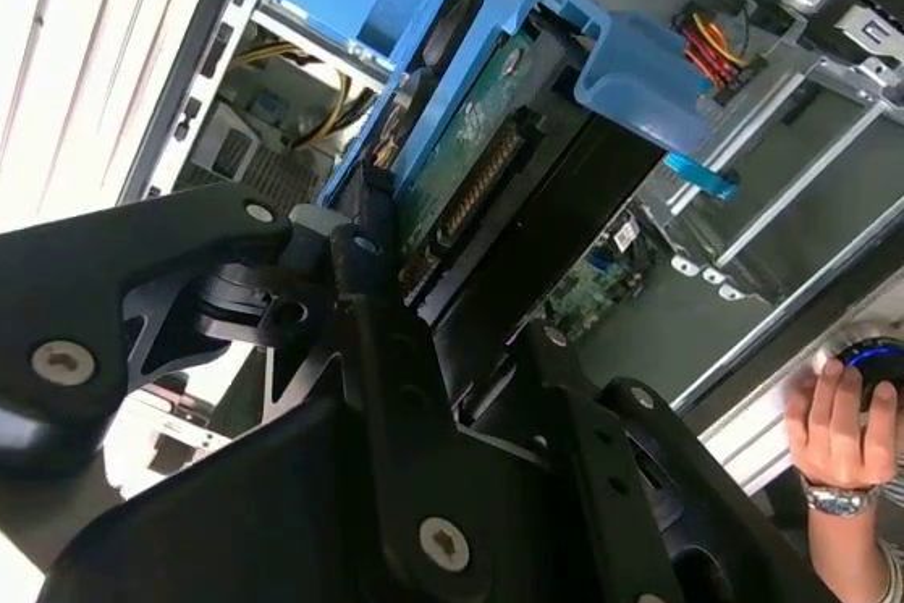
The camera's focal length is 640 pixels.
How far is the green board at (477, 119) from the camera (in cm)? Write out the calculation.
Real size: about 4.6 cm
Endpoints: (400, 239), (530, 40)
Size in pixels = sqrt((530 - 400)^2 + (239 - 40)^2) = 238 px
Depth = focal length * real size / size in pixels = 640 * 4.6 / 238 = 12.4 cm
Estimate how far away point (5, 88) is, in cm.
47.8
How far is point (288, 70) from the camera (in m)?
0.45
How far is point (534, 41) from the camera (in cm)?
11.6
